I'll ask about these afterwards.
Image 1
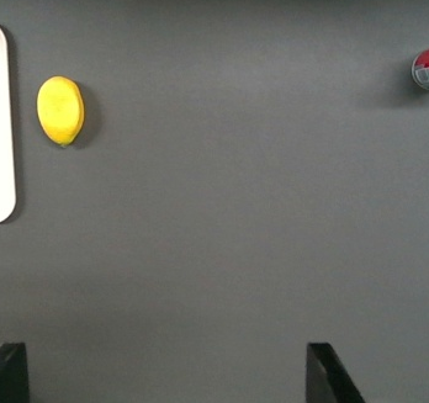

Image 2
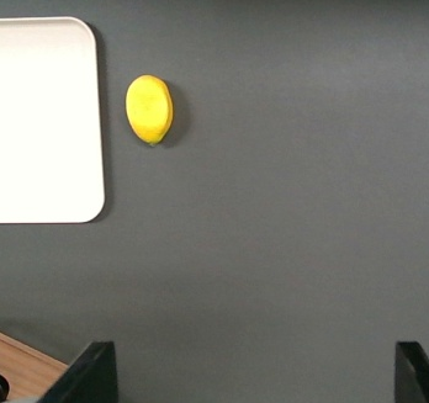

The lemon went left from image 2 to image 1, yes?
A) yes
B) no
A

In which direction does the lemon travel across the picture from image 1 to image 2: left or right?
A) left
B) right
B

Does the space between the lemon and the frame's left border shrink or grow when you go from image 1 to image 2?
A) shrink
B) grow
B

